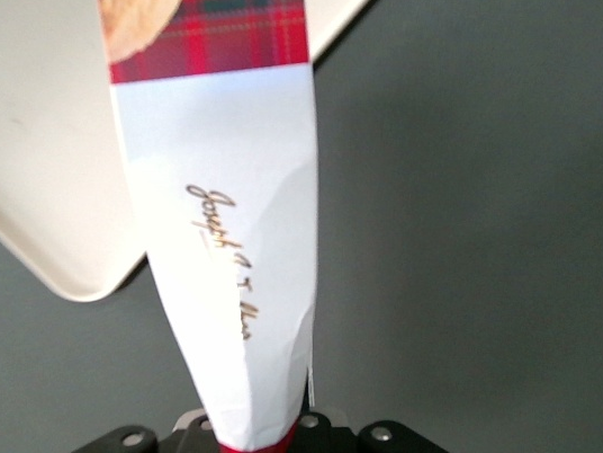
Operator: Depth to the red cookie box near x=231, y=237, please. Report lengths in metres.
Robot: Close to 0.083 meters.
Operator: What's the camera's distance to point x=123, y=186, in metres?
Robot: Its depth is about 0.284 meters.
Operator: please estimate depth for the cream-pink tray near x=25, y=135
Report lengths in metres.
Robot: I'd say 0.289 meters.
Operator: Estimate the camera's range to point x=23, y=150. Report lengths in metres.
Robot: Its depth is about 0.291 meters.
Operator: the depth at point x=205, y=419, in metres?
Robot: Roughly 0.115 meters from the viewpoint.
Operator: At what distance from the camera does point x=586, y=225 appear, in metres?
Robot: That's 0.250 meters.
Operator: Out of point x=294, y=272 and point x=315, y=348, which is closer in?
Robot: Point x=294, y=272, by the look of it.
